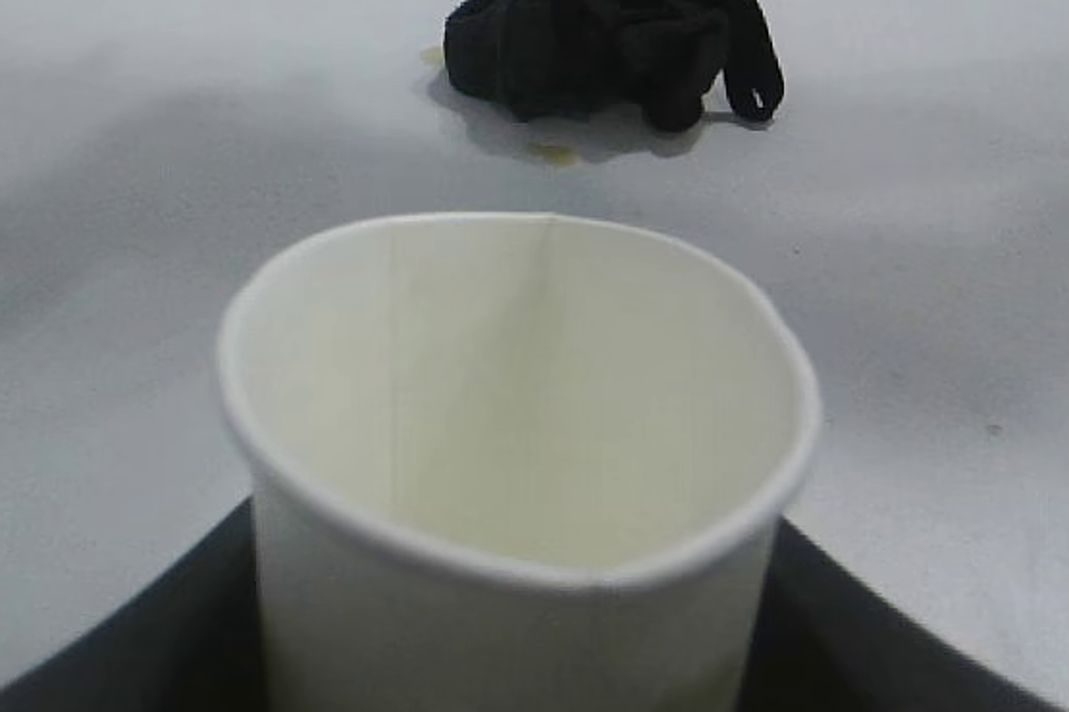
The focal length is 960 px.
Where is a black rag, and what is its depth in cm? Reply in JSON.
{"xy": [615, 14], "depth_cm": 27.2}
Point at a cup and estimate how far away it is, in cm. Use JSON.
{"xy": [455, 662], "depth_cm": 7.3}
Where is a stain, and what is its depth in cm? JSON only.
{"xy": [559, 156], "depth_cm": 28.2}
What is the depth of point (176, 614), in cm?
8.4
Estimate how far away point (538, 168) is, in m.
0.278
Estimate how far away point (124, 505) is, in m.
0.191
